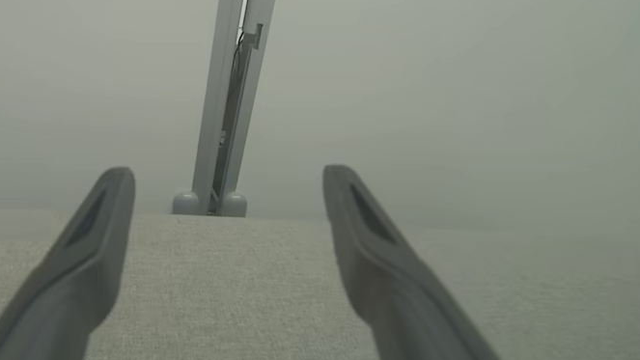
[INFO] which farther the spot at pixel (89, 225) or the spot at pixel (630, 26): spot at pixel (630, 26)
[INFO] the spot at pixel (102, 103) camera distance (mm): 591
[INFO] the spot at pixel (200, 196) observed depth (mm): 704
